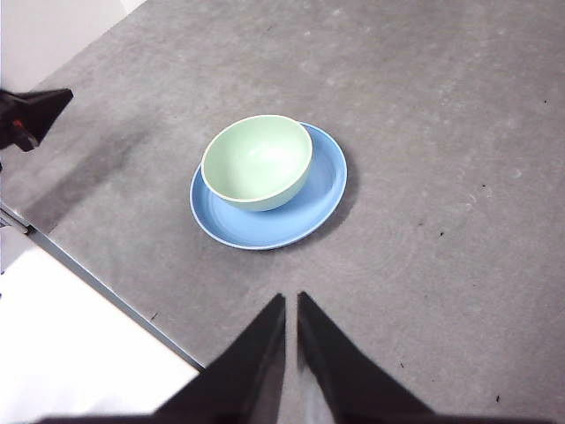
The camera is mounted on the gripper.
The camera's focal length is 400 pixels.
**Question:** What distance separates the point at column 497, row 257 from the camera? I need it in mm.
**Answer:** 409

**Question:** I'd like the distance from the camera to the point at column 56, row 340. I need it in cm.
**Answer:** 45.2

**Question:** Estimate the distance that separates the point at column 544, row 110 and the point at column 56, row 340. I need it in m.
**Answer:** 0.643

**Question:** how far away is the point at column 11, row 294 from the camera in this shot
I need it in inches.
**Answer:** 19.6

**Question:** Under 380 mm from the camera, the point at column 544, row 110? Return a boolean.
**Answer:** false

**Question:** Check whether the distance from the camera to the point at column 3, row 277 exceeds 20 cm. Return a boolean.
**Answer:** true

